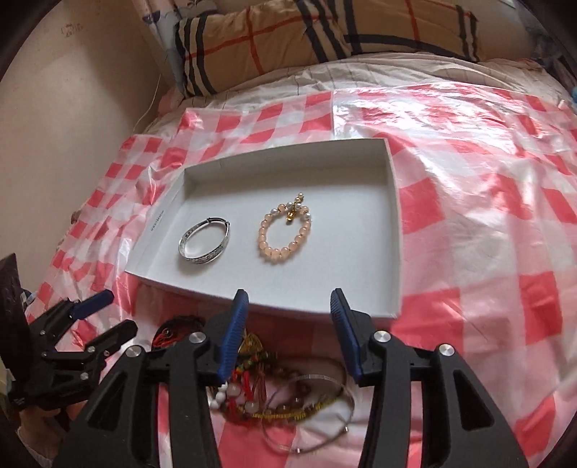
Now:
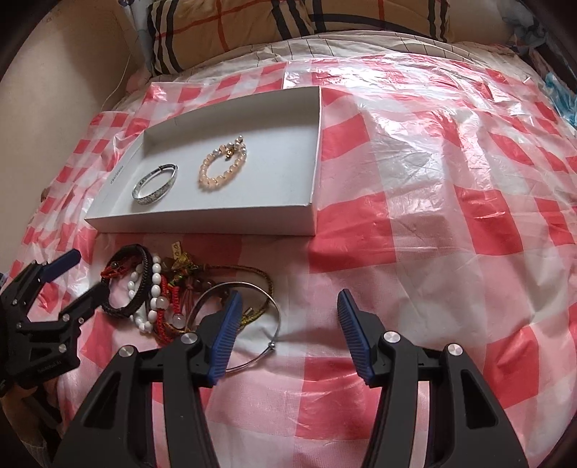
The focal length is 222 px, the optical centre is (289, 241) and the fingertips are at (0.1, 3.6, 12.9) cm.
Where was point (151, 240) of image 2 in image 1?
[207, 309]
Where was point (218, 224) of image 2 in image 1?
[291, 315]
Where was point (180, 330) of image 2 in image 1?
[253, 414]
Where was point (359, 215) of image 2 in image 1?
[435, 313]
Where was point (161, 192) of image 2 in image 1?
[214, 254]
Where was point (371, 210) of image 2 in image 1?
[448, 309]
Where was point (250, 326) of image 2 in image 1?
[324, 412]
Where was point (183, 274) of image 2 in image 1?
[252, 360]
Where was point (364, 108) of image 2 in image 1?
[430, 167]
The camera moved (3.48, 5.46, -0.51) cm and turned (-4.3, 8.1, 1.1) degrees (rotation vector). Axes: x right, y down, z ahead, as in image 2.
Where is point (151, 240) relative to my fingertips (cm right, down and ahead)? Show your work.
In image 1: (207, 309)
Lens distortion: too large to triangulate
Depth ≈ 19.0 cm
Right of the camera ≈ -13.8 cm
Down from the camera ≈ -0.1 cm
From the fingertips = (right, down, depth) - fingertips = (-13.8, -0.1, 19.0) - (0.1, 3.6, 12.9) = (-13.9, -3.7, 6.1) cm
Between the fingers? no
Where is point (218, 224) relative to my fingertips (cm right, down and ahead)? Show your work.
In image 1: (291, 315)
Lens distortion: small
Corrected for the turn = (291, 315) rotated by (4.3, -8.1, -1.1) degrees = (261, 298)
Disparity in y = 298 - 224 = 74 px
Pixels from centre = 298 - 241 = 57 px
Depth = (focal length × move down - pixels from centre × move ahead) / disparity = (222 × 5.46 - 57 × (-0.51)) / 74 = (1212.12 - (-29.07)) / 74 = 1241.19 / 74 = 16.8 cm
Right of the camera ≈ -5.6 cm
Down from the camera ≈ -1.3 cm
From the fingertips = (right, down, depth) - fingertips = (-5.6, -1.3, 16.8) - (0.1, 3.6, 12.9) = (-5.7, -4.9, 3.9) cm
Between the fingers? no
